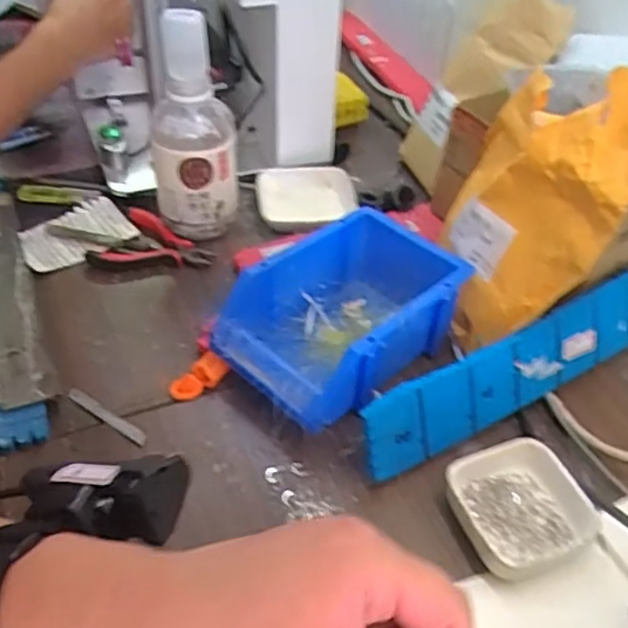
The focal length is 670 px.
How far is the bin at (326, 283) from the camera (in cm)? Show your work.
Edge pixels: (245, 379), (428, 240)
Real size parallel to the image plane ≈ 18.6 cm
Size in the image = √((428 − 245)² + (379 − 240)²) = 230 px
Distance = focal length × real size / size in the image = 670 × 18.6 / 230 = 54.2 cm
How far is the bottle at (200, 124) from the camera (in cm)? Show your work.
Edge pixels: (190, 8), (197, 240)
Real size parallel to the image plane ≈ 21.1 cm
Size in the image = √((197 − 190)² + (240 − 8)²) = 232 px
Distance = focal length × real size / size in the image = 670 × 21.1 / 232 = 60.9 cm
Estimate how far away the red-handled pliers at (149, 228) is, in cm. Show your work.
Edge pixels: (86, 256), (213, 254)
Real size parallel to the image plane ≈ 12.4 cm
Size in the image = √((213 − 86)² + (256 − 254)²) = 127 px
Distance = focal length × real size / size in the image = 670 × 12.4 / 127 = 65.4 cm
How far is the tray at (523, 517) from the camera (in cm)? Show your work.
Edge pixels: (486, 448), (557, 566)
Real size parallel to the image plane ≈ 9.3 cm
Size in the image = √((557 − 486)² + (566 − 448)²) = 138 px
Distance = focal length × real size / size in the image = 670 × 9.3 / 138 = 45.2 cm
